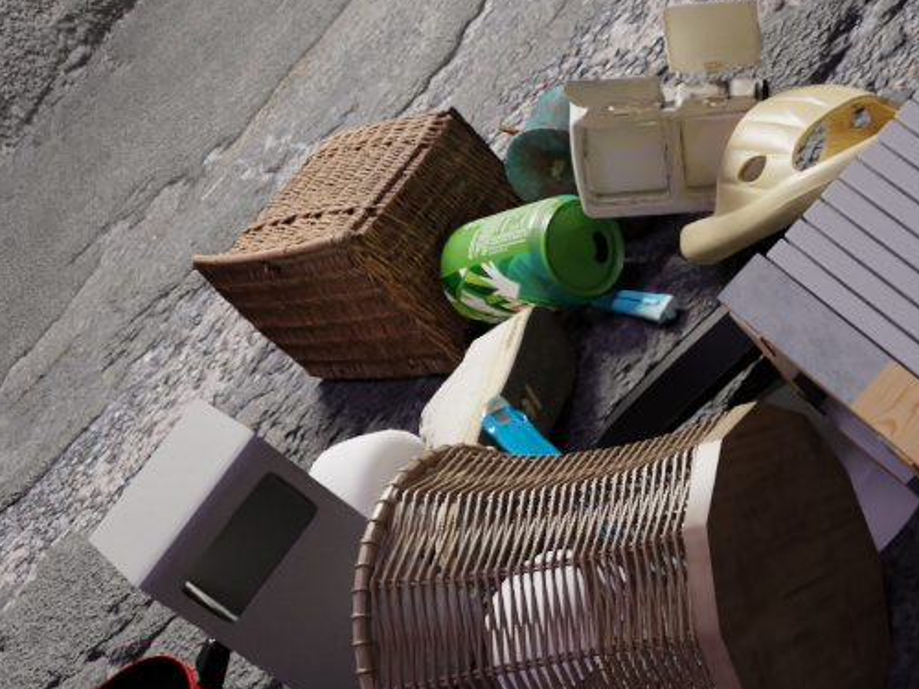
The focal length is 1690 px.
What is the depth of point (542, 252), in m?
1.252
